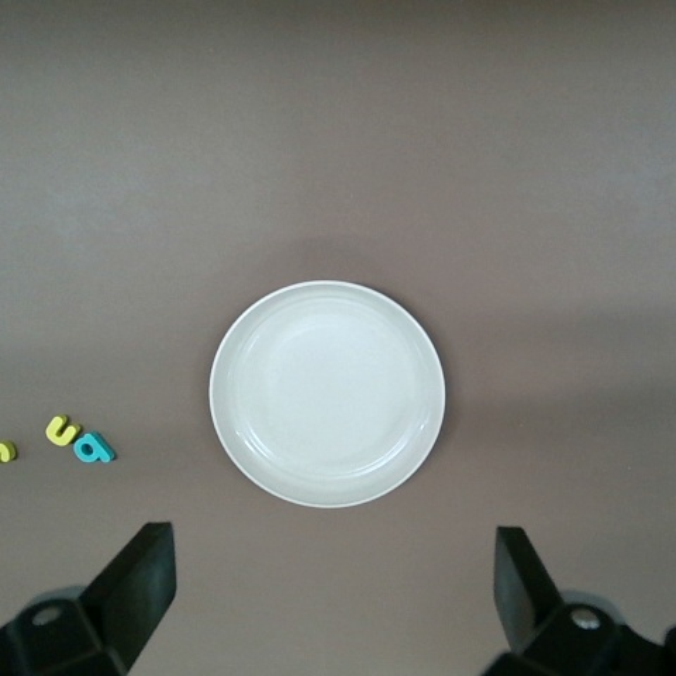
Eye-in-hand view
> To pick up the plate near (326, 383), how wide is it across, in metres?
The width across the plate near (326, 383) works out to 0.198 m.
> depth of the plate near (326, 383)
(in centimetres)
In this image, the depth of the plate near (326, 383) is roughly 48.0 cm.
